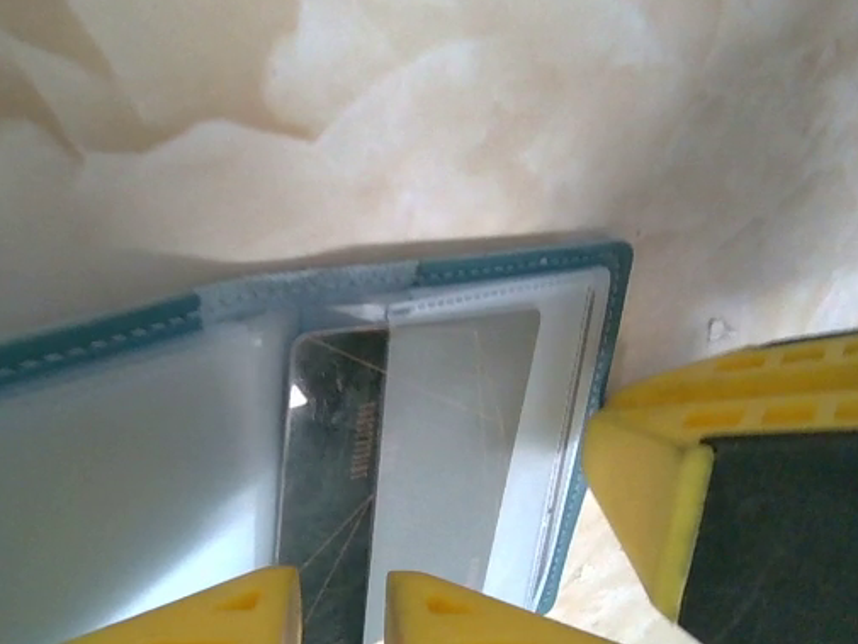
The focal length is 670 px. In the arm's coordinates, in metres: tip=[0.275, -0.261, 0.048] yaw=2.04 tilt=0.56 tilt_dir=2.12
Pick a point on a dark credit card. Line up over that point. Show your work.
Dark credit card: at (330, 454)
Where the gripper would land: (270, 513)
Offset right in the picture ≈ 0.011 m
Offset up in the picture ≈ 0.008 m
Picture right, in the arm's axes = (cos(yaw), sin(yaw)) = (cos(2.04), sin(2.04)) = (-0.452, 0.892)
Picture up, in the arm's axes = (-sin(yaw), cos(yaw)) = (-0.892, -0.452)
Move = offset right × picture right + offset up × picture up = 0.011 × (-0.452, 0.892) + 0.008 × (-0.892, -0.452) = (-0.012, 0.006) m
Goal = tip + move = (0.275, -0.261) + (-0.012, 0.006) = (0.263, -0.255) m
Distance to move = √((-0.012)² + 0.006²) = 0.013 m
Lined up already (within 0.02 m)? 0.013 < 0.02, so yes
